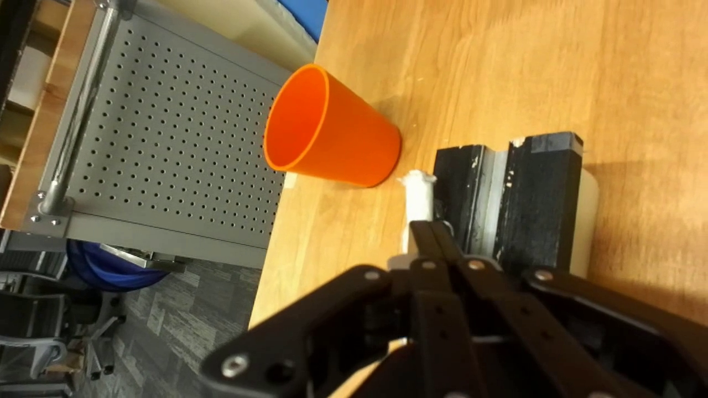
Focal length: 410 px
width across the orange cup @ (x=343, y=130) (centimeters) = 6.8
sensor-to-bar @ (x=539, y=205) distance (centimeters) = 16.1
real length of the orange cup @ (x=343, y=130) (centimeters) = 10.4
